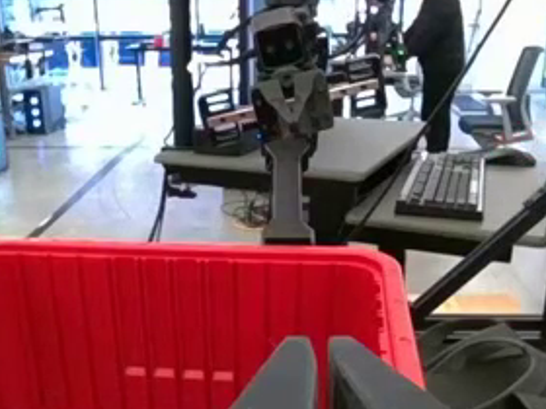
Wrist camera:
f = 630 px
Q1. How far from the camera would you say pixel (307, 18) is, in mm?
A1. 629

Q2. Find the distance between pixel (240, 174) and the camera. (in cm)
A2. 127

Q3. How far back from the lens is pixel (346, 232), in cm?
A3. 119

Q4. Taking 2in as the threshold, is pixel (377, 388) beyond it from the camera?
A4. Yes

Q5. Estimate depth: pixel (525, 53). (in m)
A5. 5.09

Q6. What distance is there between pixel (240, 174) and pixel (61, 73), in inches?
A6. 207

